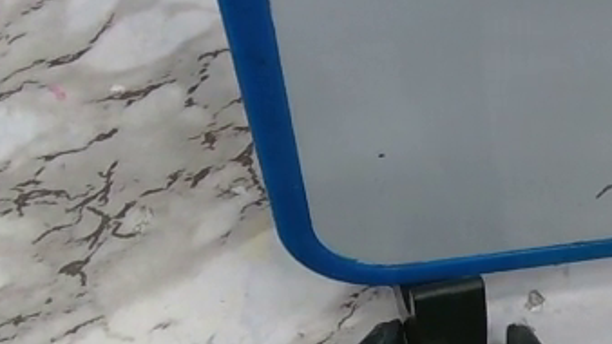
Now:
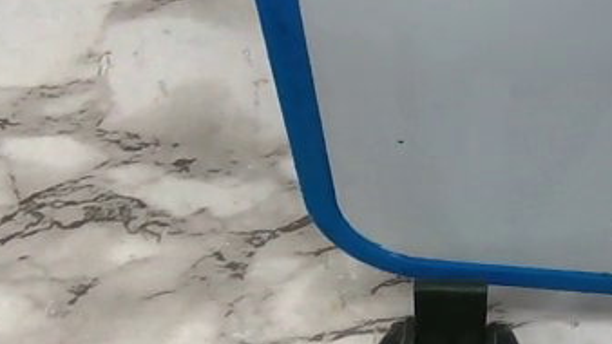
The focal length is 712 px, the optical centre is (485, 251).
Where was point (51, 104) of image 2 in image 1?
out of view
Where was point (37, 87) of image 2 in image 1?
out of view
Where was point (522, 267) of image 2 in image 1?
moved
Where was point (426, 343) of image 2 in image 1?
on the gripper
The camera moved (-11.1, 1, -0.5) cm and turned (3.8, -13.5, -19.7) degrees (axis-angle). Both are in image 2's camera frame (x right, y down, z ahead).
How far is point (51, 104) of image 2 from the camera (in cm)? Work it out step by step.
Same point in image 1: out of view, so can't triangulate
Estimated depth: about 16.9 cm
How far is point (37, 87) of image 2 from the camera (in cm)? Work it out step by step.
Same point in image 1: out of view, so can't triangulate
Estimated depth: about 17.0 cm
